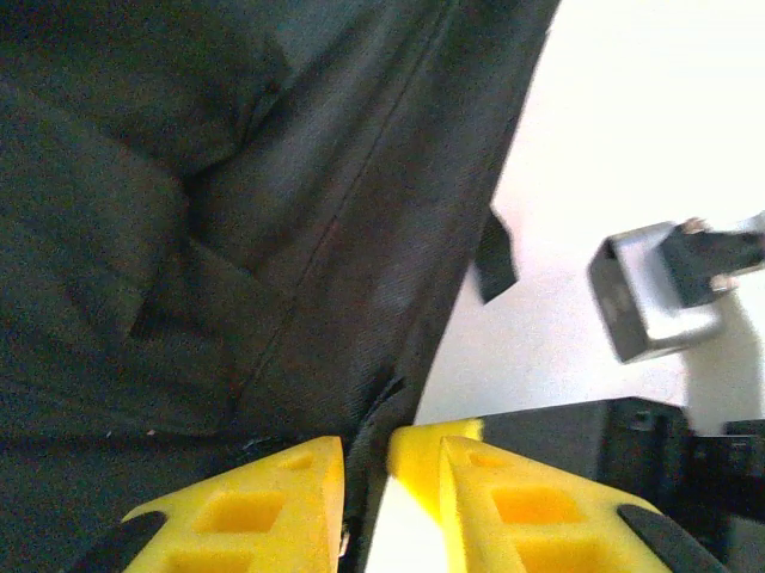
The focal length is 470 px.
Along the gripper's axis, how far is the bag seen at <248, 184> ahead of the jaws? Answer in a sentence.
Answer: Moving straight along its axis, the tool tip reaches the level of the bag seen at <248, 184> after 67 mm.
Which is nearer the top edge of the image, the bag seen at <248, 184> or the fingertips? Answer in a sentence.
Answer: The bag seen at <248, 184> is closer to the top edge than the fingertips.
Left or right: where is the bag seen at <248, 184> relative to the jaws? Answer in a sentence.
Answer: Aligning the TCP with the bag seen at <248, 184> requires a shift to the left.
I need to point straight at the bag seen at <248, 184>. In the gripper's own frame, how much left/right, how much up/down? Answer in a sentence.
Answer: In the tool frame, pointing the fingers straight at the bag seen at <248, 184> calls for a shift of 41 mm left and 39 mm up.
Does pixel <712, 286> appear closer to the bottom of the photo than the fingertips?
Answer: No.
